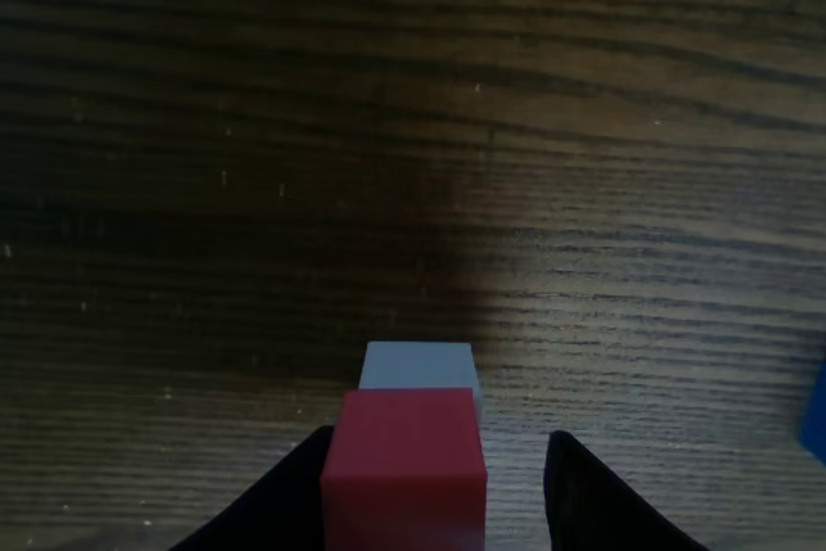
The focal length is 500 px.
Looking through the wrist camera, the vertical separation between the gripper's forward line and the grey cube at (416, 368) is 8 mm up.
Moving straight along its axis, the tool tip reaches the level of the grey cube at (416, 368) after 18 mm.
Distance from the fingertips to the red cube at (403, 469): 28 mm.
